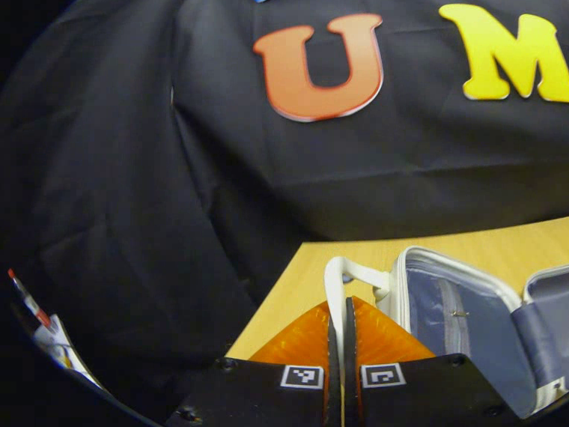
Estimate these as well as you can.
[request] At what distance from the camera does the wooden table at [540, 244] appear, in cm?
[reply] The wooden table at [540, 244] sits about 30.8 cm away.
[request] Could you estimate how far point [362, 103] is from the camera, in cm?
[reply] 43.5 cm from the camera.
[request] Point [439, 204] is less than 20 cm from camera, true?
[reply] no
[request] Which has the lower depth value, point [445, 182] or point [226, 267]?
[reply] I'd say point [445, 182].
[request] Estimate the distance from the camera to point [440, 228]. Report lengths in cm.
[reply] 48.2 cm.
